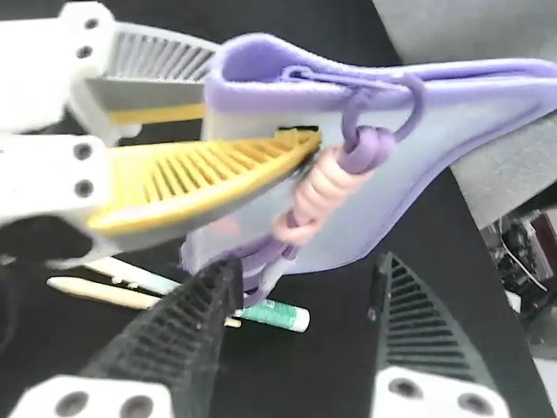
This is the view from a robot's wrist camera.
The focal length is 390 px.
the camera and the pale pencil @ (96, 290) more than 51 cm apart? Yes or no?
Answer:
no
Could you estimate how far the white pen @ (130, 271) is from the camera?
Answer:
31.0 cm, roughly.
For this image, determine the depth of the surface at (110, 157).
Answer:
Roughly 11.5 cm.
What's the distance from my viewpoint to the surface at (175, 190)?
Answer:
The camera is 11.6 cm from the surface at (175, 190).
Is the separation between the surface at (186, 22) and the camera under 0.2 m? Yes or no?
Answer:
no
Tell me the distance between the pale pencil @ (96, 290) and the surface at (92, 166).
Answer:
It comes to 22.3 cm.
